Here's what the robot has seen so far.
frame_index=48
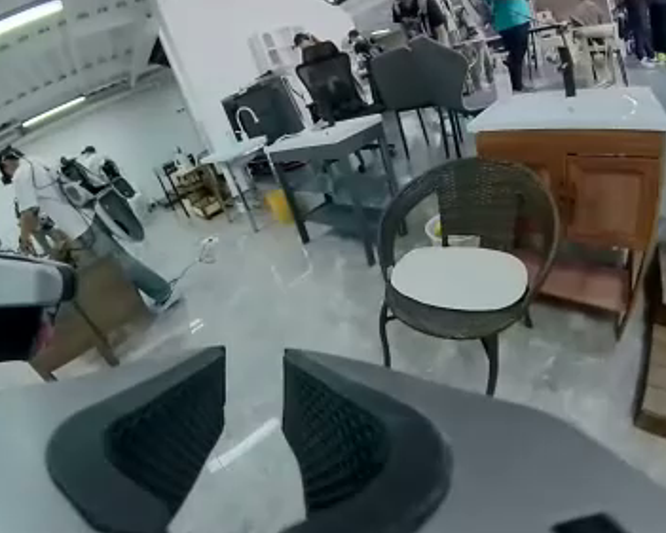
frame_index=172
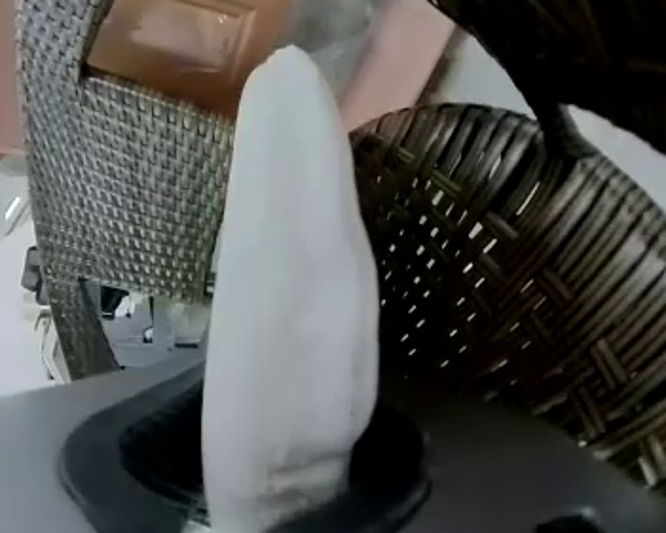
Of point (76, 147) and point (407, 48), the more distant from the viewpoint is point (407, 48).
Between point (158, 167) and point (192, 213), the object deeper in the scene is point (192, 213).
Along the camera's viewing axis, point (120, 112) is 0.18 meters out.
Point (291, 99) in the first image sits 2.74 meters from the camera.
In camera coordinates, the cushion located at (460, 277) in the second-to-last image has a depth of 0.90 meters.
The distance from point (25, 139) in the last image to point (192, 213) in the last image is 0.22 meters.
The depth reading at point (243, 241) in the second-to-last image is 2.52 meters.
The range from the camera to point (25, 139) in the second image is 0.18 meters.
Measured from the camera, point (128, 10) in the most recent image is 0.18 meters away.
